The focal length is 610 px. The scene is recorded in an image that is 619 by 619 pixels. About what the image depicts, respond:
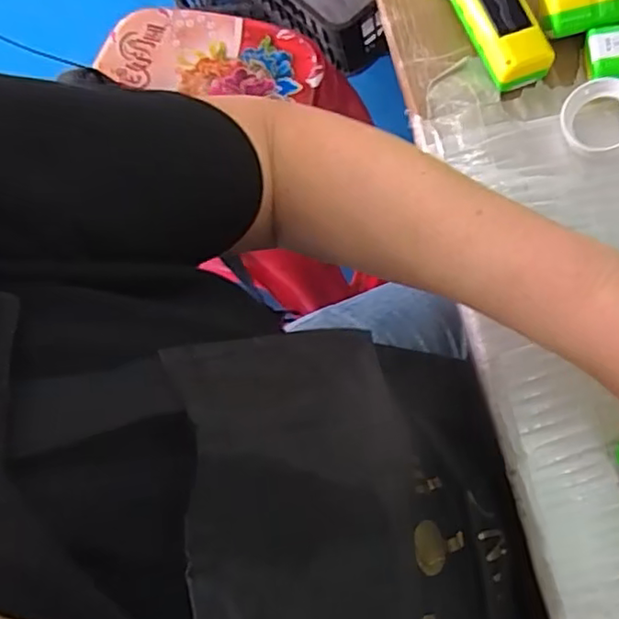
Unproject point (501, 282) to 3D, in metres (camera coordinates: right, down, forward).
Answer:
(0.084, -0.011, 0.252)

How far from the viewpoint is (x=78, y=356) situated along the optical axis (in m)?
0.20

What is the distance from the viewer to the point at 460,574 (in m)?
0.37

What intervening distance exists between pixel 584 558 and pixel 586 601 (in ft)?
0.07

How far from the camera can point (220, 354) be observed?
8.74 inches

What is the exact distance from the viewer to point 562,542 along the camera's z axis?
1.095 feet

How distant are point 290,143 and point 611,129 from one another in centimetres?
22.1

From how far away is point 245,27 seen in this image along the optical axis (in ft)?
2.37

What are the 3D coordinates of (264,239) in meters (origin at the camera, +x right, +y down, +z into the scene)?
(-0.020, -0.039, 0.348)

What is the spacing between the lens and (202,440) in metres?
0.19

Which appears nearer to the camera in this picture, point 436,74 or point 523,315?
point 523,315

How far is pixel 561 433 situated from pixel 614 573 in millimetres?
82

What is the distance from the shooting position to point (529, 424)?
35.0 centimetres

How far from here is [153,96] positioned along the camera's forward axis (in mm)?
296

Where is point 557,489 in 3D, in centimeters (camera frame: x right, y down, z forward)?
(14.7, 10.7, 34.0)

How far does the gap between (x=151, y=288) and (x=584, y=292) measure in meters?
0.17

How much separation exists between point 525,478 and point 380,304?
24.6 centimetres

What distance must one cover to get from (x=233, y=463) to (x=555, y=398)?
0.751ft

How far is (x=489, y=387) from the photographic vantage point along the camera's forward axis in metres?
0.37
